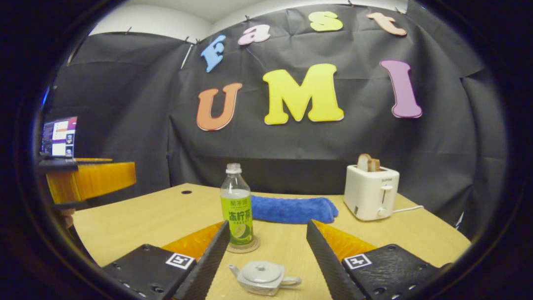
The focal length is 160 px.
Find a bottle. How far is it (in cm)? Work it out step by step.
Pixel: (236, 206)
Edge pixels: (221, 210), (251, 206)
Size in the image = √((251 - 221)² + (210 - 206)²) = 30 px
Real size ≈ 5.8 cm
Depth = focal length · real size / size in the image = 160 · 5.8 / 30 = 30.9 cm
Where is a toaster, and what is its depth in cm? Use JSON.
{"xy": [370, 196], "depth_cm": 36.8}
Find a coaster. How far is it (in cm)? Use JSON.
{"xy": [244, 247], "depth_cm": 31.5}
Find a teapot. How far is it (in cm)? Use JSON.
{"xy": [263, 276], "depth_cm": 16.1}
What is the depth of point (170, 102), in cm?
97.4
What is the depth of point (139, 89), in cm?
75.4
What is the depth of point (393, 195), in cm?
34.3
